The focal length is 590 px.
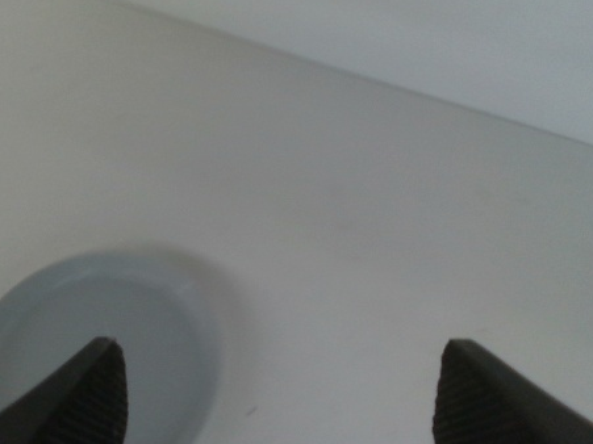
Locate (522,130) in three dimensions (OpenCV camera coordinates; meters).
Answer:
(0.214, -0.087, 0.585)

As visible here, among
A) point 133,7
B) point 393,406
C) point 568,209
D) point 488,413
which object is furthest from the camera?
point 133,7

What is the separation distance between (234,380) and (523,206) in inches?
11.65

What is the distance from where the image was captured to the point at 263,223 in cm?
52.5

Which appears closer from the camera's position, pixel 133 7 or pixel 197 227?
pixel 197 227

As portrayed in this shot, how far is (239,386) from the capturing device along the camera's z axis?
1.477ft

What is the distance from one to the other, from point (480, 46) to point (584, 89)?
0.095 m

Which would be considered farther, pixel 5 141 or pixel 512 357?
pixel 5 141

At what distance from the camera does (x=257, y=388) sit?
45.0cm

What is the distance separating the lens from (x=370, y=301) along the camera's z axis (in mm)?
492

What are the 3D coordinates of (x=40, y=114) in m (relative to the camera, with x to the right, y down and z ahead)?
(-0.249, -0.104, 0.564)

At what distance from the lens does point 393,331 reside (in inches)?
18.88

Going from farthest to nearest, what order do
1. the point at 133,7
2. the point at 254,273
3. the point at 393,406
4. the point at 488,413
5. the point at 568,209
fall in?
the point at 133,7 > the point at 568,209 > the point at 254,273 > the point at 393,406 > the point at 488,413

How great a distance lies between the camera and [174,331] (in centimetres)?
46.4

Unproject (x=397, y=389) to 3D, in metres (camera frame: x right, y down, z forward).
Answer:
(0.076, 0.126, 0.456)

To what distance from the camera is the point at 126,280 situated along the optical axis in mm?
478

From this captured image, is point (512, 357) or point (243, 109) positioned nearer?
point (512, 357)

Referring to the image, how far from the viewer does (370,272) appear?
505mm

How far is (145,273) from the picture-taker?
19.00 inches

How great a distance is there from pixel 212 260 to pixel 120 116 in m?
0.180

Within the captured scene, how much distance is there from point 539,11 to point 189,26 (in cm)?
34.2

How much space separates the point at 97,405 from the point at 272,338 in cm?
38.0

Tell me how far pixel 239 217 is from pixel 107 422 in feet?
1.403
